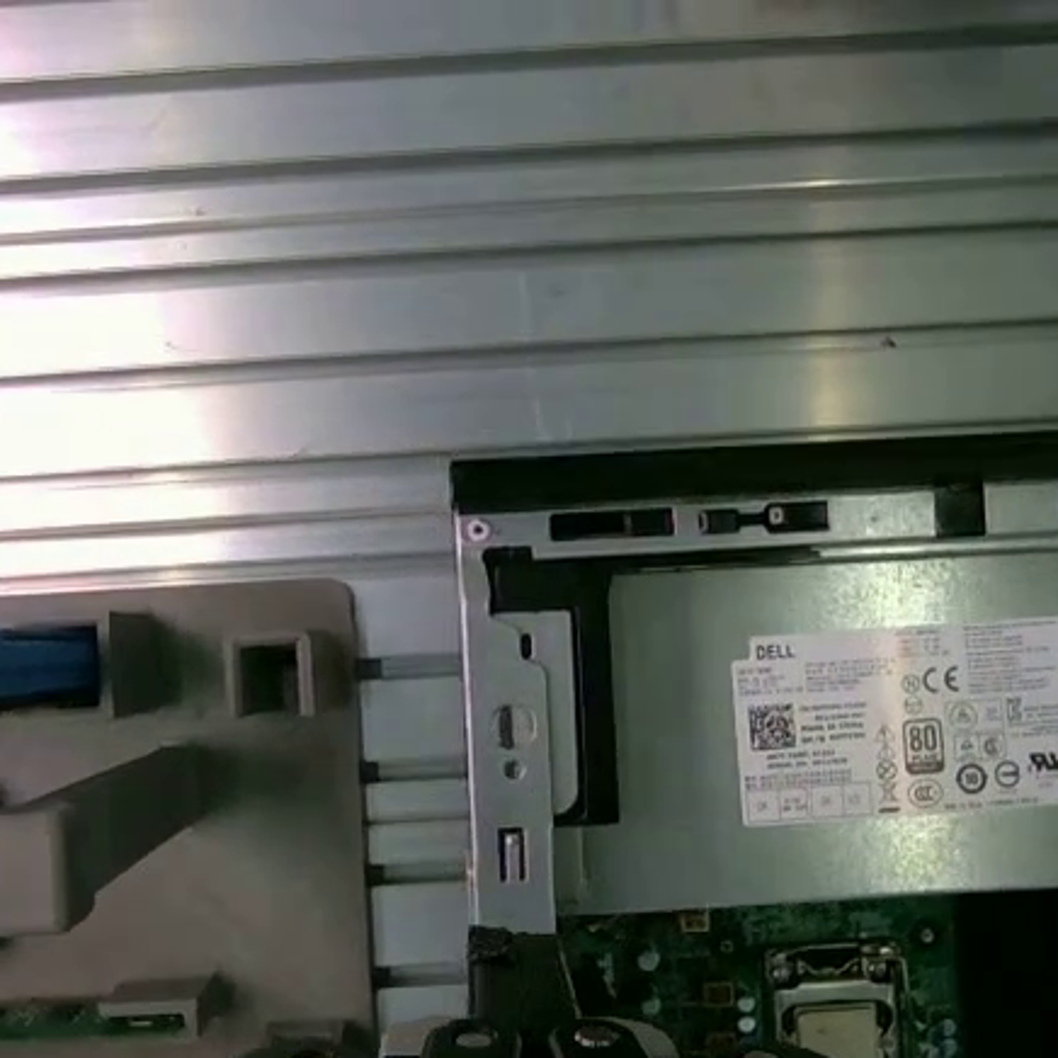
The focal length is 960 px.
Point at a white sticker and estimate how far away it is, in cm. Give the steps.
Pixel: (952, 717)
Edges: (899, 629), (913, 813)
Span in the image = √((913 - 899)² + (813 - 629)²) = 185 px
Real span ≈ 4.1 cm
Distance from the camera = focal length · real span / span in the image = 960 · 4.1 / 185 = 21.3 cm
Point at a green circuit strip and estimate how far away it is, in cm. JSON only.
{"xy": [18, 1020], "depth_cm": 34.9}
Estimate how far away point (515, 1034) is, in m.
0.112
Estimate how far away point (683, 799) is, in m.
0.214
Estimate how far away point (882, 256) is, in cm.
38.0
